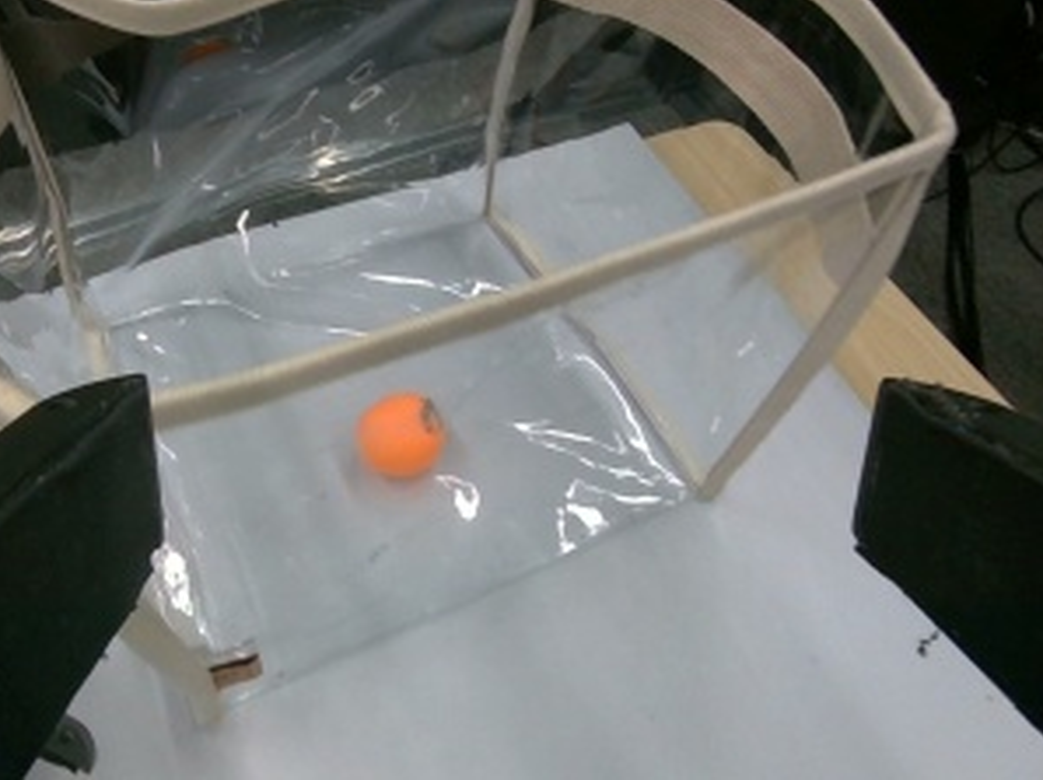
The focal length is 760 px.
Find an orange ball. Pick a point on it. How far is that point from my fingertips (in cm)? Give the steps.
Where the fingertips would meet: pixel (503, 403), depth ~ 11.2 cm
Orange ball: pixel (400, 424), depth ~ 35.9 cm
Forward = object depth - fingertip depth = 35.9 - 11.2 = 24.7 cm
Right of the fingertips ~ -2.9 cm
Down from the fingertips ~ 2.5 cm
Total distance = sqrt(forward**2 + right**2 + down**2) = sqrt(24.7**2 + (-2.9)**2 + 2.5**2) = 25.0 cm
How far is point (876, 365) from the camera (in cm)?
43.9
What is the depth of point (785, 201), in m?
0.177
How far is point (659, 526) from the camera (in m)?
0.356
